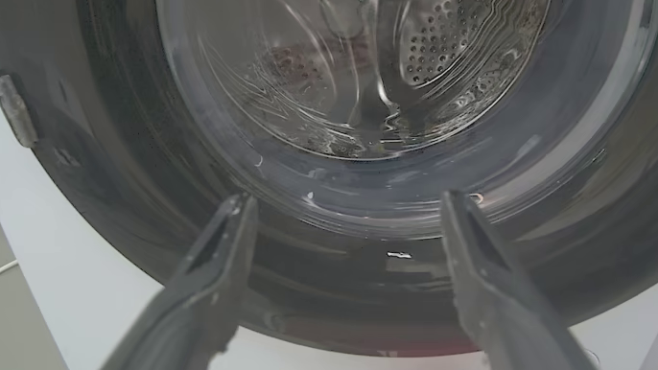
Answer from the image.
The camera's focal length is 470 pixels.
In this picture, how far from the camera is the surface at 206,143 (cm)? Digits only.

35.3

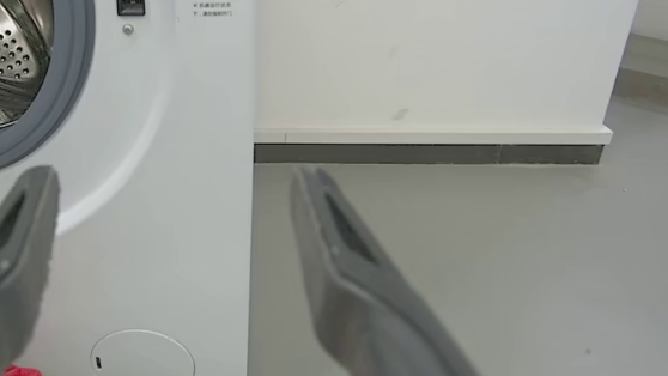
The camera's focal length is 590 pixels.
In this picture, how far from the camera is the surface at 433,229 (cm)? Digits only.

105.1

